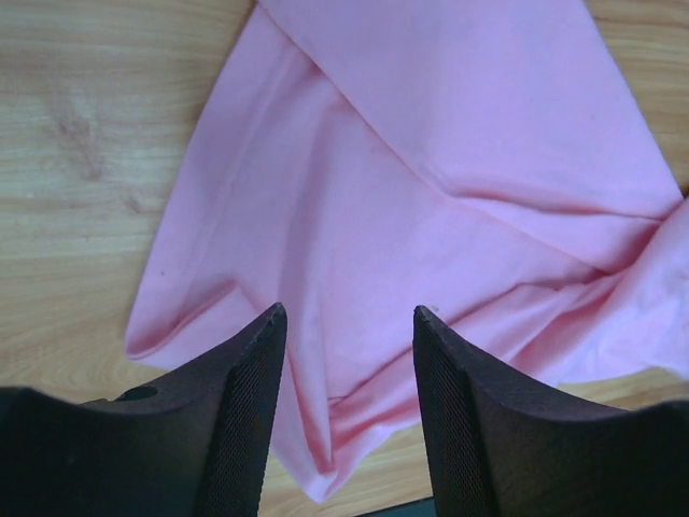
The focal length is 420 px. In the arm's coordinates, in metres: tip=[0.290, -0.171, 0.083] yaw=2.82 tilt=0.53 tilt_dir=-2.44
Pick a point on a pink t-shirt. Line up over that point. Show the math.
Pink t-shirt: pixel (453, 156)
Going straight down, the gripper lands at: (305, 242)
Error right in the picture ≈ 0.080 m
Error up in the picture ≈ 0.040 m
Picture right, in the arm's axes = (cos(yaw), sin(yaw)) = (cos(2.82), sin(2.82)) = (-0.949, 0.316)
Picture up, in the arm's axes = (-sin(yaw), cos(yaw)) = (-0.316, -0.949)
Move = error right × picture right + error up × picture up = 0.080 × (-0.949, 0.316) + 0.040 × (-0.316, -0.949) = (-0.089, -0.013) m
New position = tip + move = (0.290, -0.171) + (-0.089, -0.013) = (0.201, -0.184) m
Length of the move = √((-0.089)² + (-0.013)²) = 0.090 m
Lined up before the move (within 0.02 m)? 0.090 ≥ 0.02, so no
